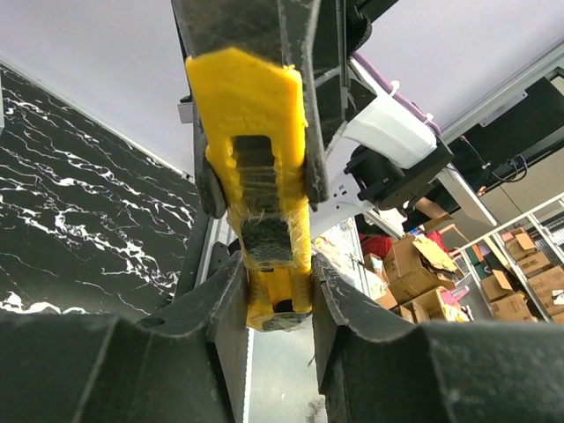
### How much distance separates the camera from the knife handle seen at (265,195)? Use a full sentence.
The camera's distance to the knife handle seen at (265,195) comes out to 9.0 cm.

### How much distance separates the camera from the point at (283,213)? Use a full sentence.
The camera's distance to the point at (283,213) comes out to 9.5 cm.

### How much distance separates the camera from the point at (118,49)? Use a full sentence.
The camera's distance to the point at (118,49) comes out to 66.1 cm.

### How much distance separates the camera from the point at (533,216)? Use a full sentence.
The camera's distance to the point at (533,216) comes out to 353.2 cm.

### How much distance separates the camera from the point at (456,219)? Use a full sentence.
The camera's distance to the point at (456,219) comes out to 419.7 cm.

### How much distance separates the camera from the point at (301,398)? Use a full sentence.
The camera's distance to the point at (301,398) comes out to 64.7 cm.

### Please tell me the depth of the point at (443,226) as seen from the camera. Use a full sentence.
The distance between the lens and the point at (443,226) is 424.4 cm.

